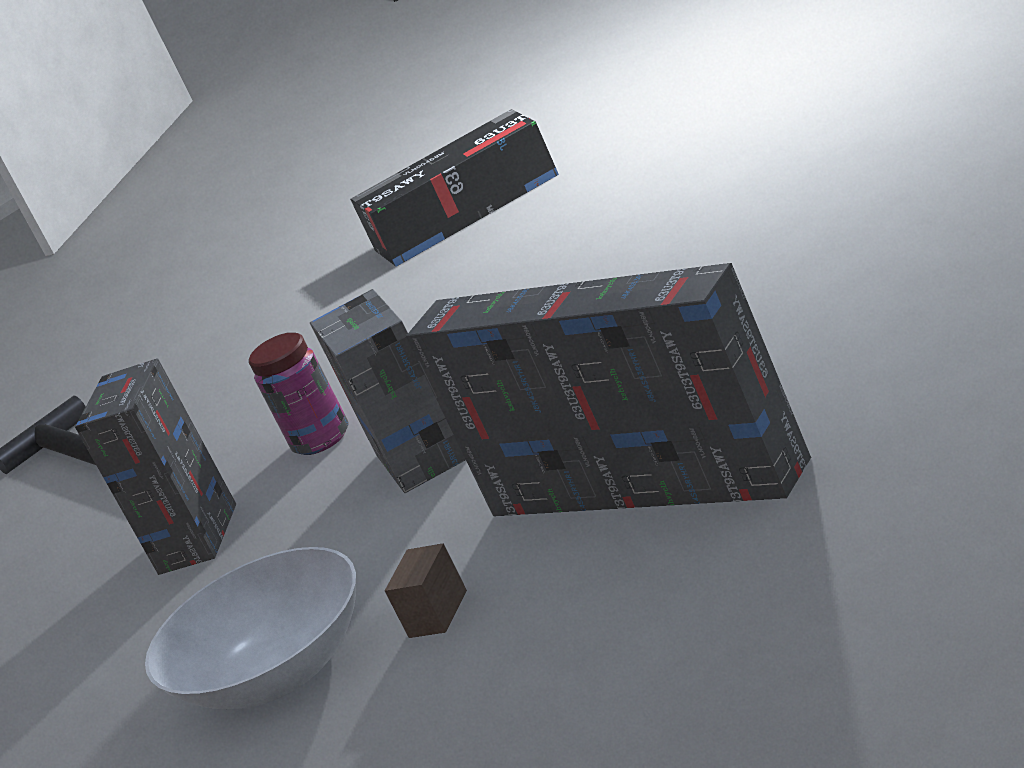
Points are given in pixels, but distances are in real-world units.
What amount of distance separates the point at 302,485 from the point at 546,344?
0.428 m

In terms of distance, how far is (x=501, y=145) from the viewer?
266.0cm

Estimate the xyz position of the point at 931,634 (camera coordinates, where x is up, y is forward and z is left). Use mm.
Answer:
(-174, 1701, -291)

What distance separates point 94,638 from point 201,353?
0.540 metres

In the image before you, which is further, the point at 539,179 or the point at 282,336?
the point at 539,179

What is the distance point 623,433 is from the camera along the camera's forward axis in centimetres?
196.8

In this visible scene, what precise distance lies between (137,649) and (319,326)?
328 millimetres

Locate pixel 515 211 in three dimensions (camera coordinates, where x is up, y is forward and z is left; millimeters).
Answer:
(187, 2656, -4)

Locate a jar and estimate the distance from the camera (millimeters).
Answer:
(298, 394), 2303 millimeters

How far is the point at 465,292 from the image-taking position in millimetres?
2524

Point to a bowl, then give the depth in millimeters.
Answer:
[256,630], 2065 millimeters

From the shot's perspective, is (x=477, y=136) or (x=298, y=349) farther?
(x=477, y=136)

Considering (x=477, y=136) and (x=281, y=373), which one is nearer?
(x=281, y=373)

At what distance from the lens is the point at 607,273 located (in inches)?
95.46

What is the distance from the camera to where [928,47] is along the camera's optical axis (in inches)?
101.91

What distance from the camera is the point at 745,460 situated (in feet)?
6.317

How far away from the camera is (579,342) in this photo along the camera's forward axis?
1932mm

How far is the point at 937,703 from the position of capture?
1633 mm

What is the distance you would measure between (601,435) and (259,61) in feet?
5.500
